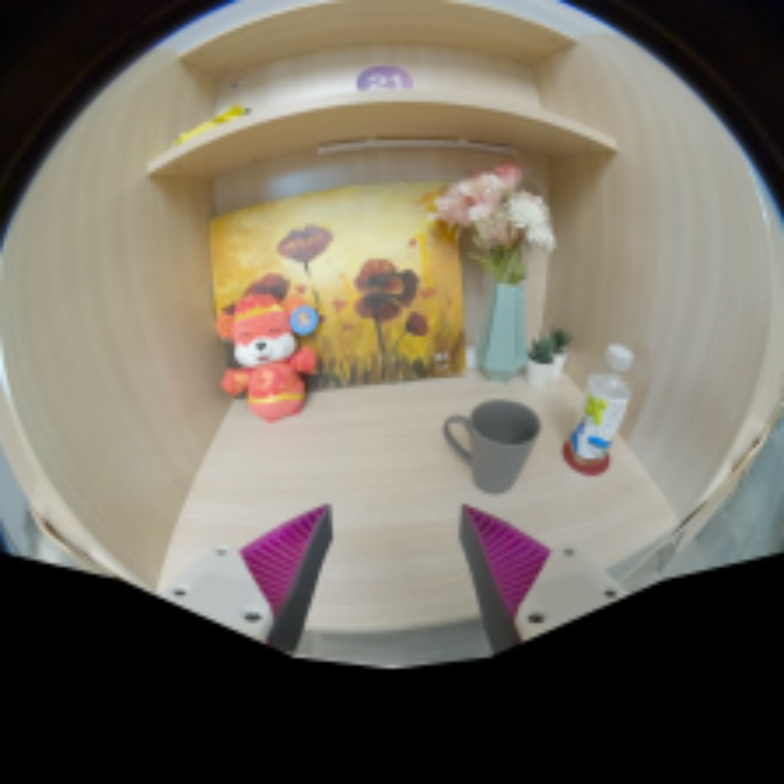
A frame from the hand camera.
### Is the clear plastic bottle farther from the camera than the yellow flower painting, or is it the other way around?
yellow flower painting

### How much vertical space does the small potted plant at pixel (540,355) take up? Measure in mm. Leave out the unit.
95

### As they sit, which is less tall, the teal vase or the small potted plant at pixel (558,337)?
small potted plant

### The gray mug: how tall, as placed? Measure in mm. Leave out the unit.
105

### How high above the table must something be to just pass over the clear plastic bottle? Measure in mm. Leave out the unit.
182

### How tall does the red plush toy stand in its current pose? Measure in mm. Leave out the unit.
214

